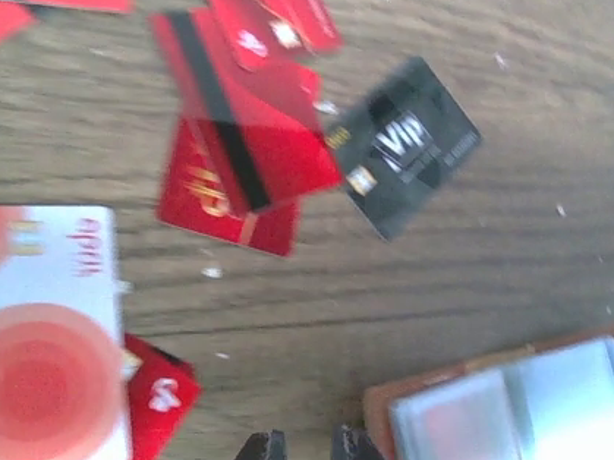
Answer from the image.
### Say the depth of pixel x=227, y=27.
23.8 cm

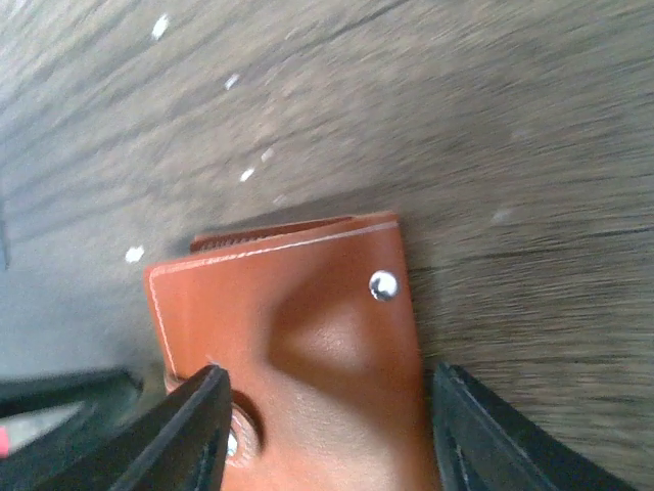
### Say the depth of pixel x=90, y=249.
16.0 cm

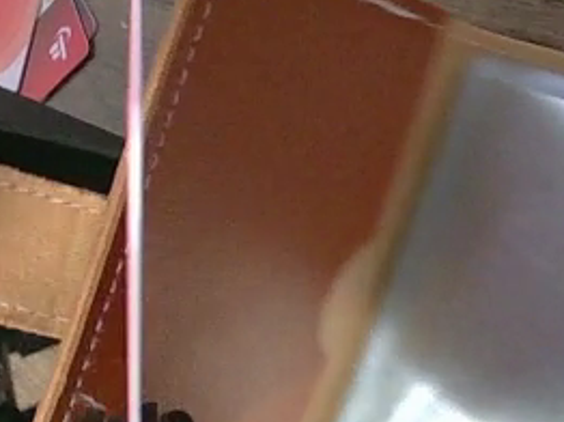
### Say the depth of pixel x=250, y=420.
15.4 cm

